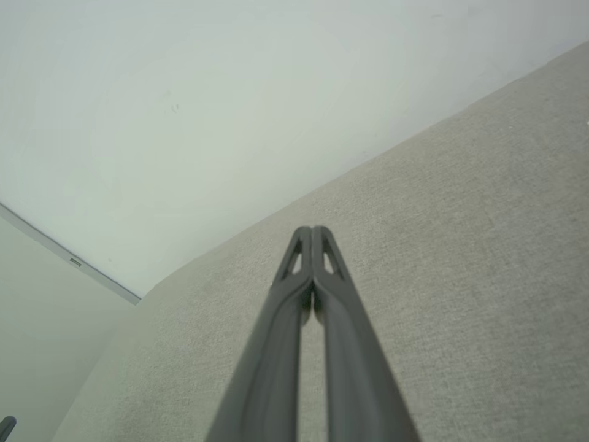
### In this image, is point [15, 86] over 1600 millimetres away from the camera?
nope

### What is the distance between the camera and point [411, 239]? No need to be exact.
around 266 millimetres

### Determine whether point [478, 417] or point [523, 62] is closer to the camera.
point [478, 417]

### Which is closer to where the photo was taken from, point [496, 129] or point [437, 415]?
point [437, 415]

